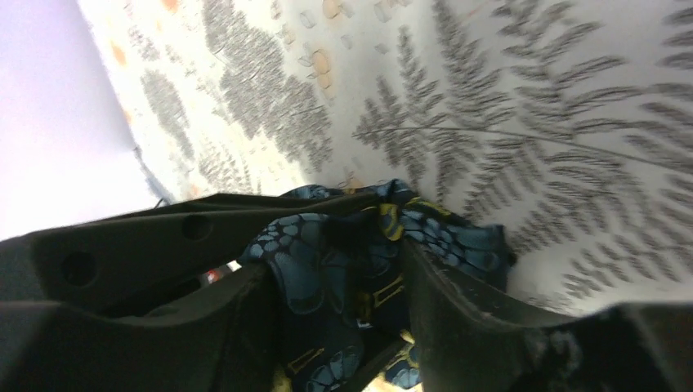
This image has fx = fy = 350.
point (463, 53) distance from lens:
104 mm
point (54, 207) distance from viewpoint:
655 mm
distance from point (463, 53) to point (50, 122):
729 mm
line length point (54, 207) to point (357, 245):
766 mm
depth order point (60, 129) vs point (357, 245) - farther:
point (60, 129)
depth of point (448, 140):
122 mm
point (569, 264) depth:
107 mm
